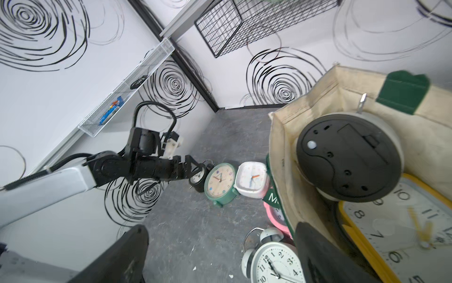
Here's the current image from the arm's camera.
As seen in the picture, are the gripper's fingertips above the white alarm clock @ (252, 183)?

no

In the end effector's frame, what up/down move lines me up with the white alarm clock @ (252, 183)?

209 millimeters down

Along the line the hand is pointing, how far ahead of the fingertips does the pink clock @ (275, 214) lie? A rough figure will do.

194 millimeters

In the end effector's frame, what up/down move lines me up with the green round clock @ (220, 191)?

266 millimeters down

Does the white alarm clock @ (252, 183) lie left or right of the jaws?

right

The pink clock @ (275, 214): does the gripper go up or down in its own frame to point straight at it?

down

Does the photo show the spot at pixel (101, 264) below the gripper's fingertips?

yes

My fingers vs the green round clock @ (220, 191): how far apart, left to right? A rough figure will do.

6 millimeters left

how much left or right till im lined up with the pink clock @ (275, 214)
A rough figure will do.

123 millimeters right

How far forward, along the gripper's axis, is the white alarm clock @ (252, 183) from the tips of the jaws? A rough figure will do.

285 millimeters

